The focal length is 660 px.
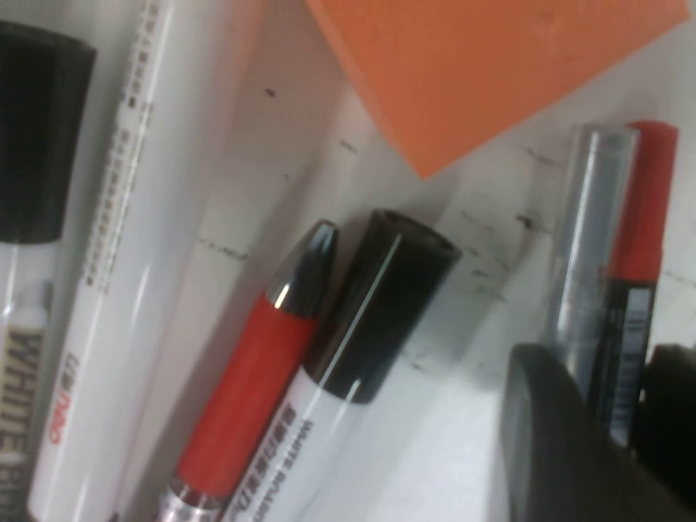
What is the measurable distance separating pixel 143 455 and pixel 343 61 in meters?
0.088

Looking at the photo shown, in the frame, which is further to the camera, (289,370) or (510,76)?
(289,370)

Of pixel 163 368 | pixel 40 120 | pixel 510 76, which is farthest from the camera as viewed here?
pixel 163 368

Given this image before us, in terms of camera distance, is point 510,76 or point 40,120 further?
point 40,120

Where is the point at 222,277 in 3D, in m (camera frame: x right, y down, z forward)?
(-0.021, 0.002, 0.119)

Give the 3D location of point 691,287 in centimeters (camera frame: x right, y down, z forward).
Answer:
(6.6, 0.4, 12.5)

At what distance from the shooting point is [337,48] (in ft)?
0.265

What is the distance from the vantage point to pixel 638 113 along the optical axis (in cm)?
11.4

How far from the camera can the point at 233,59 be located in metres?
0.096

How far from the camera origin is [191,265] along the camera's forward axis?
0.118m

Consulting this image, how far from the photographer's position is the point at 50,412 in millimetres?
113

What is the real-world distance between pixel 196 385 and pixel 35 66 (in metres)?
0.062

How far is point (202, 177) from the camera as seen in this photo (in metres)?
0.101

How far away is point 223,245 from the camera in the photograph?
0.118 meters

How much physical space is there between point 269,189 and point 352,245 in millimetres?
18

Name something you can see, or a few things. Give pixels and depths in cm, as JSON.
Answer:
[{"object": "pen", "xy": [622, 295], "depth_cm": 10.8}]

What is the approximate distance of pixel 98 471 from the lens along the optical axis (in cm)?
11.6
